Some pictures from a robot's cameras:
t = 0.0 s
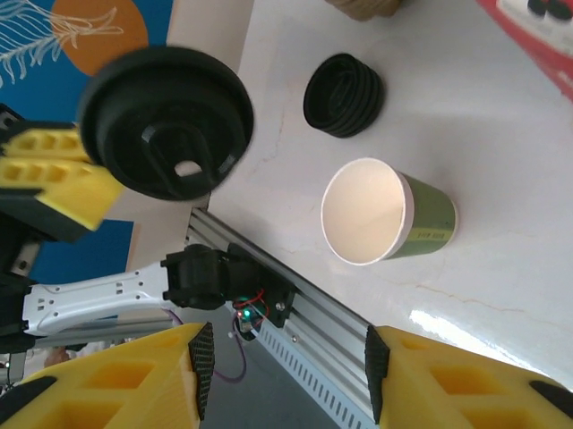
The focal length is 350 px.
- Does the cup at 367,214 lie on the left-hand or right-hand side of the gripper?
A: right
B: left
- A
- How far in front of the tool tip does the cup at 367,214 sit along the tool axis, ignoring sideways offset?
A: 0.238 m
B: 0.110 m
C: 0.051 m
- A
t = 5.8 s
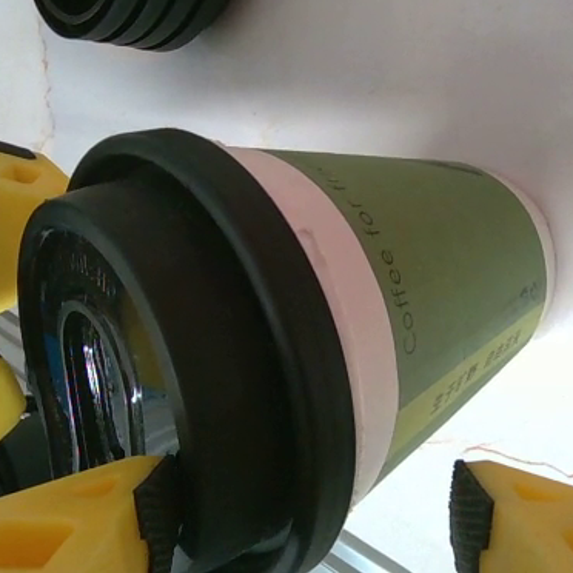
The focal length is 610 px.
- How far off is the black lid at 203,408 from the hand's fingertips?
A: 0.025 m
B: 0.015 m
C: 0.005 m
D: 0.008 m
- A
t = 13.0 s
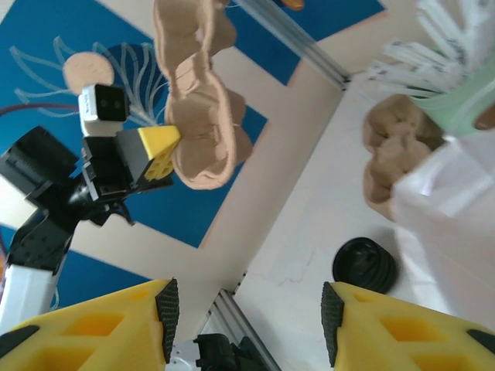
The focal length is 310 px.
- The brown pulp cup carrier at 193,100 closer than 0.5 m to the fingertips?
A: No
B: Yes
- B
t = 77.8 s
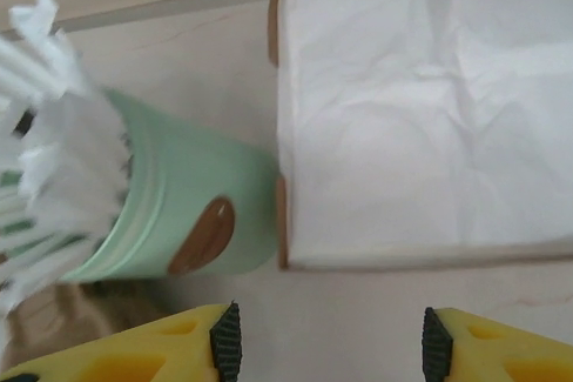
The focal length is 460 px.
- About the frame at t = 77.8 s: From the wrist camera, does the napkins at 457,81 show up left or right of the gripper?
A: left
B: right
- B
